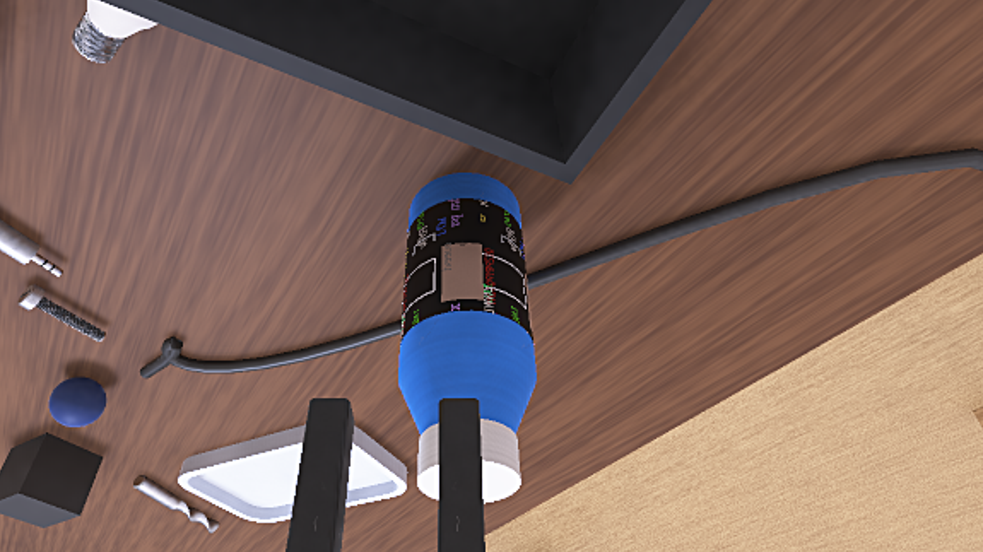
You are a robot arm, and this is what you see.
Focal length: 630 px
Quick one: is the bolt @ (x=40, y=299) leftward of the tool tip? Yes
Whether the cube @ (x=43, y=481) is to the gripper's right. No
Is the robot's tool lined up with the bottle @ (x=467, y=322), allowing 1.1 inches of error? No
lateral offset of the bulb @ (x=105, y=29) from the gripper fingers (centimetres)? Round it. Left by 9 centimetres
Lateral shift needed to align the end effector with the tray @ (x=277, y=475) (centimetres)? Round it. Left by 11 centimetres
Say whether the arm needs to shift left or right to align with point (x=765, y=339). Right
